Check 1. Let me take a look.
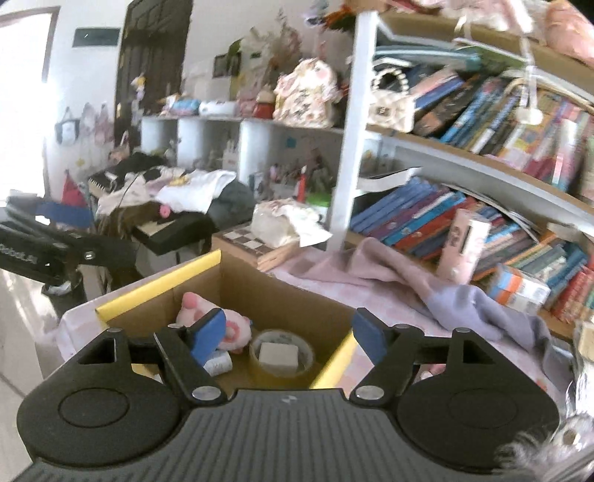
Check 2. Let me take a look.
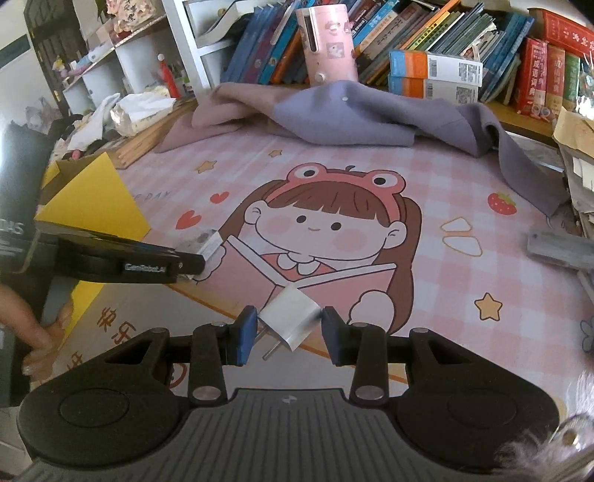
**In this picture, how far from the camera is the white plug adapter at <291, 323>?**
13.5 cm

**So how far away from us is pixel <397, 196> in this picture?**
27.1 cm

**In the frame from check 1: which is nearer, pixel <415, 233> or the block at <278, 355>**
The block at <278, 355>

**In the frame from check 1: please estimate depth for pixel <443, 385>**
5.4 cm

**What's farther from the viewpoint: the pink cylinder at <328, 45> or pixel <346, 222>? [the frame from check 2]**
The pink cylinder at <328, 45>

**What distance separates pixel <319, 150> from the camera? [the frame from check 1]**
86.2 cm

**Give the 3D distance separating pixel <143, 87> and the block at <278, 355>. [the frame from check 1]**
206.1 cm

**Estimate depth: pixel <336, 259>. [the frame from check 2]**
23.4 cm

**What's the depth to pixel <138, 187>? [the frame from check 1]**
80.0 cm

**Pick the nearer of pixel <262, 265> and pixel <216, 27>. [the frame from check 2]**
Pixel <262, 265>

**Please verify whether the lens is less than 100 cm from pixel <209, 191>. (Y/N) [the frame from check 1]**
Y

